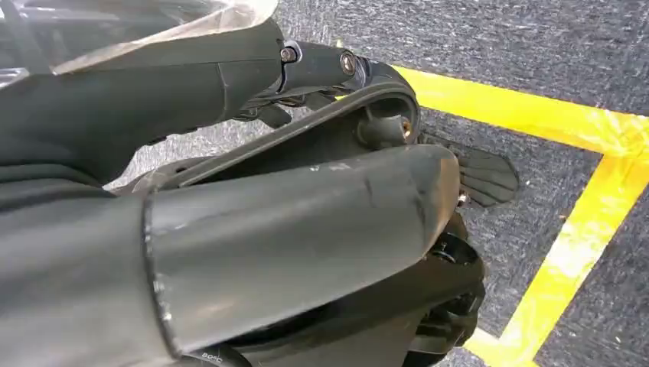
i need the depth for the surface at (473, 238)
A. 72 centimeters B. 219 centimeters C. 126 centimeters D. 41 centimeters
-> A.
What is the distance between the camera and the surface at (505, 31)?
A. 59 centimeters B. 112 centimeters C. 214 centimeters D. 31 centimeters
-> A.
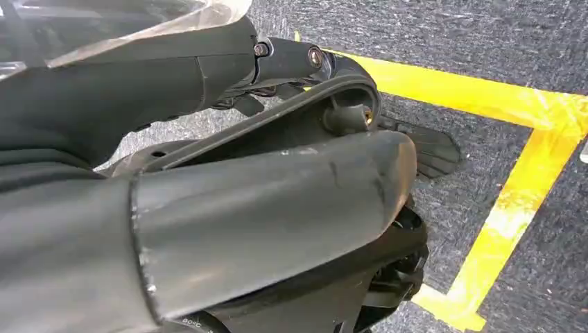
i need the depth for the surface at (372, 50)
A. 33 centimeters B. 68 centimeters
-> B.
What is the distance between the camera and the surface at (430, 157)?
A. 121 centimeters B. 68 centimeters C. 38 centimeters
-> B.
